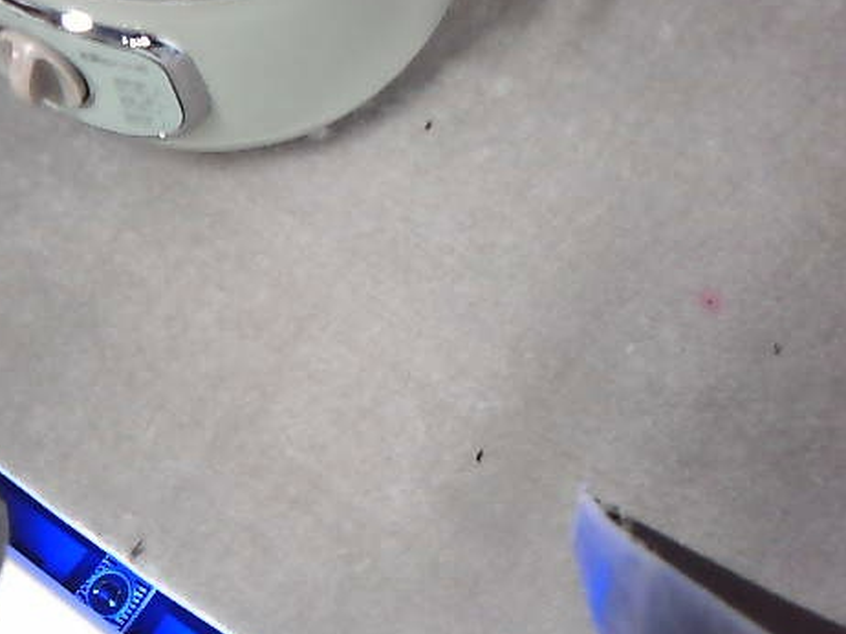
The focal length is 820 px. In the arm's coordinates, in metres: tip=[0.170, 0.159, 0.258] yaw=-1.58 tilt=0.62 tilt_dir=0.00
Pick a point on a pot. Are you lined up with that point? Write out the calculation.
Pot: pixel (152, 41)
Where the gripper would land, going straight down: (307, 544)
Error right in the image ≈ -0.058 m
Error up in the image ≈ 0.177 m
Image right, in the arm's axes = (cos(yaw), sin(yaw)) = (cos(-1.58), sin(-1.58)) = (-0.009, -1.000)
Image up, in the arm's axes = (-sin(yaw), cos(yaw)) = (1.000, -0.009)
Move = error right × image right + error up × image up = -0.058 × (-0.009, -1.000) + 0.177 × (1.000, -0.009) = (0.178, 0.056) m
Target = tip + move = (0.170, 0.159) + (0.178, 0.056) = (0.348, 0.215) m
Distance to move = √(0.178² + 0.056²) = 0.187 m
Lined up (within 0.02 m)? 0.187 ≥ 0.02, so no
